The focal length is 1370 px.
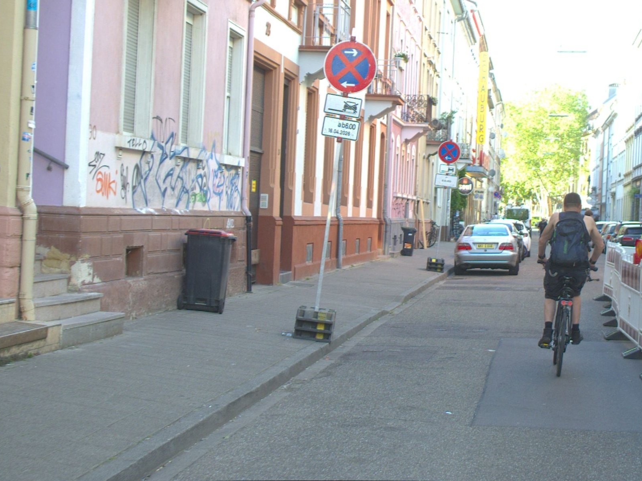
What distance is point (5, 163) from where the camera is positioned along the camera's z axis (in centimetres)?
1189

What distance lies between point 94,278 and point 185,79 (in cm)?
414

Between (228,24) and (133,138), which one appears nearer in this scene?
(133,138)

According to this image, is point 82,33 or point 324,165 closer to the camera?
point 82,33

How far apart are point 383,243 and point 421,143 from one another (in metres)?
11.0

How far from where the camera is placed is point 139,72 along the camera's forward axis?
15769 mm

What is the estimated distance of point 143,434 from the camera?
8406 mm

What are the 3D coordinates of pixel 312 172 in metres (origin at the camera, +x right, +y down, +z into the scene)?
(-0.16, -1.32, 26.84)

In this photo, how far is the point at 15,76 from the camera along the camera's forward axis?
38.9ft

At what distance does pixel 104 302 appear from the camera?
1382cm

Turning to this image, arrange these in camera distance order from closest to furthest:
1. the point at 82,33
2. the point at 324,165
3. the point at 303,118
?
1. the point at 82,33
2. the point at 303,118
3. the point at 324,165

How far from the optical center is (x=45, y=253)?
12573 millimetres

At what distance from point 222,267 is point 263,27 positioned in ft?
18.1

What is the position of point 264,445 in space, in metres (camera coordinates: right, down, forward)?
(-0.37, 1.33, 8.98)

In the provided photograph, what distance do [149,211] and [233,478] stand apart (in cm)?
822

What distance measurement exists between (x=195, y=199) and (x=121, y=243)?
330cm

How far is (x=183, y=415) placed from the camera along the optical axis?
373 inches

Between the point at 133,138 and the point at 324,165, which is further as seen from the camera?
the point at 324,165

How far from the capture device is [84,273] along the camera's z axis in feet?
45.1

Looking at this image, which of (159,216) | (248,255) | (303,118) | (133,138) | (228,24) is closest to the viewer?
(133,138)

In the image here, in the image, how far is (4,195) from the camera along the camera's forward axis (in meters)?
11.9

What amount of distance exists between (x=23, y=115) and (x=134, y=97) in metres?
3.52

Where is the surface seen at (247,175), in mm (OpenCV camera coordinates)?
(-1128, -987, 21033)
